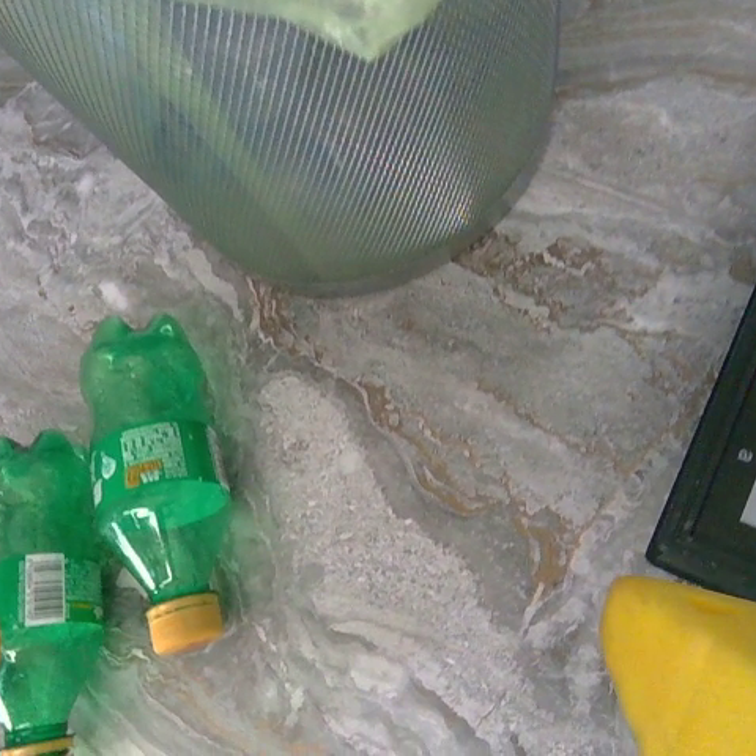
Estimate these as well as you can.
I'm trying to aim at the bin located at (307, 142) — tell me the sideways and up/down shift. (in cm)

0.5 centimetres right and 5.4 centimetres up.

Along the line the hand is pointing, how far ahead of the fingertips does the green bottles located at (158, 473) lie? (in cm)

Still 15.2 centimetres.

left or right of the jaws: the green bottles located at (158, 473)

I'd say left.

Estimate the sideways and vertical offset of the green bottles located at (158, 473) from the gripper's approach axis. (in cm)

Go 5.8 centimetres left and 7.7 centimetres down.

